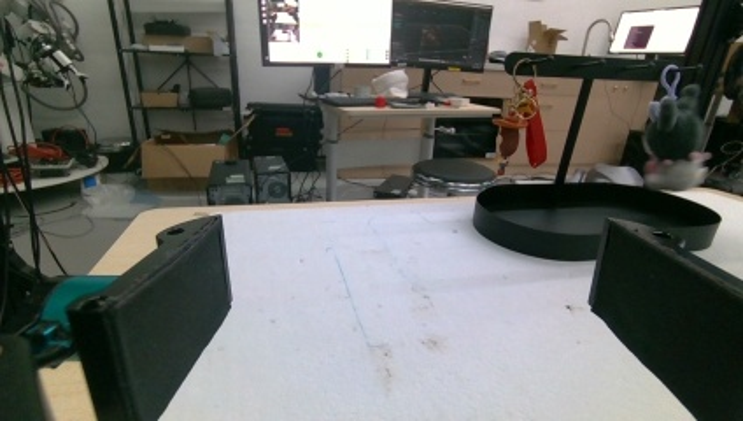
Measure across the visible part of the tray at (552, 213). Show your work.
Actual size ≈ 27.6 cm
Opposite edges: (474, 222), (719, 222)
Size in pixels = 719 - 474 = 245 px
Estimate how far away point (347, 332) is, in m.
0.264
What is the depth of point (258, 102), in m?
2.783
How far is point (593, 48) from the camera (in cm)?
345.1
